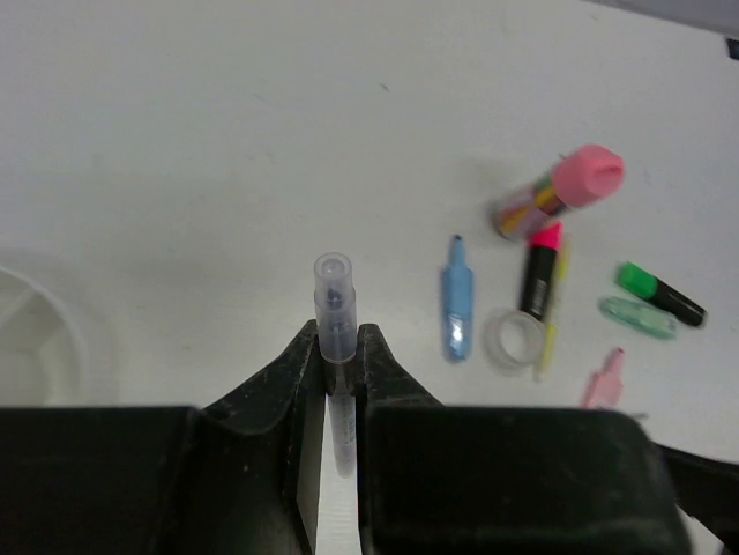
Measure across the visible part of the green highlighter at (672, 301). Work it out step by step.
Real span ~ 10.7 cm
Opposite edges: (617, 269), (705, 320)
Apparent span = sqrt((705 - 617)**2 + (320 - 269)**2) = 102 px
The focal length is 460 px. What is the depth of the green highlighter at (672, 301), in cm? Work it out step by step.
Distance = focal length * real span / apparent span = 460 * 10.7 / 102 = 48.3 cm
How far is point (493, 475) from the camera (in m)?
0.031
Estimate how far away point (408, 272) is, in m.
0.417
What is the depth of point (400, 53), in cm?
46.7
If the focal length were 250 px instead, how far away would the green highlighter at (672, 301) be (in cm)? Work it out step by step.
Distance = focal length * real span / apparent span = 250 * 10.7 / 102 = 26.2 cm
